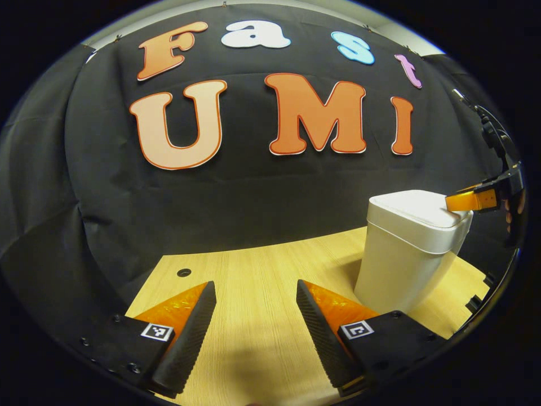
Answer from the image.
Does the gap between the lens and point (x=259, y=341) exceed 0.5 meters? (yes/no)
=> No.
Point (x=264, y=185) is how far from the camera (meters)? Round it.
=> 0.54 meters.
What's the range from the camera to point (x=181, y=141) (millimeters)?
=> 442 millimeters.
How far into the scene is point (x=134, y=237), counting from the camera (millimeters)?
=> 503 millimeters.
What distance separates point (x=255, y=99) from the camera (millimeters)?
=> 429 millimeters.
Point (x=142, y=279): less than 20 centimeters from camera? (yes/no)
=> No.
